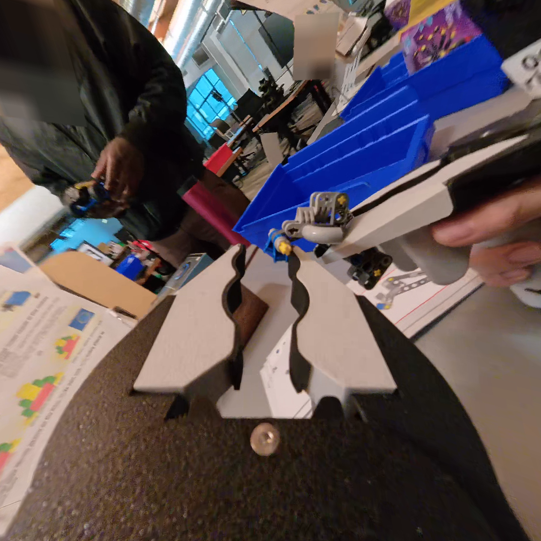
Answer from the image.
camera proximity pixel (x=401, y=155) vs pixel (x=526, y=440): Pixel (x=526, y=440)
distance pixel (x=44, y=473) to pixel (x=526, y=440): 9.1 inches
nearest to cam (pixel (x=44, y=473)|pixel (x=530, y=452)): Pixel (x=44, y=473)
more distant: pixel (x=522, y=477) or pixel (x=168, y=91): Pixel (x=168, y=91)
